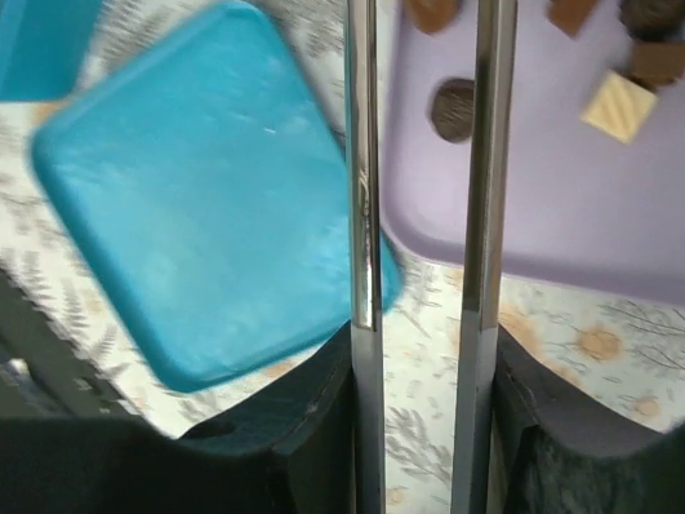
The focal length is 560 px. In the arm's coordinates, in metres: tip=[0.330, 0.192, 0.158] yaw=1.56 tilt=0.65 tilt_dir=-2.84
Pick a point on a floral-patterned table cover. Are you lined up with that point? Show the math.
Floral-patterned table cover: at (674, 364)
Spot straight below the gripper: (492, 218)
Gap right in the picture ≈ 0.096 m
Gap up in the picture ≈ -0.074 m
Picture right, in the arm's axes = (cos(yaw), sin(yaw)) = (cos(1.56), sin(1.56)) = (0.011, 1.000)
Picture up, in the arm's axes = (-sin(yaw), cos(yaw)) = (-1.000, 0.011)
Move = gap right × picture right + gap up × picture up = 0.096 × (0.011, 1.000) + (-0.074) × (-1.000, 0.011) = (0.075, 0.095) m
Goal = tip + move = (0.330, 0.192) + (0.075, 0.095) = (0.405, 0.287) m
Distance to move = √(0.075² + 0.095²) = 0.121 m
Lined up (within 0.02 m)? 0.121 ≥ 0.02, so no
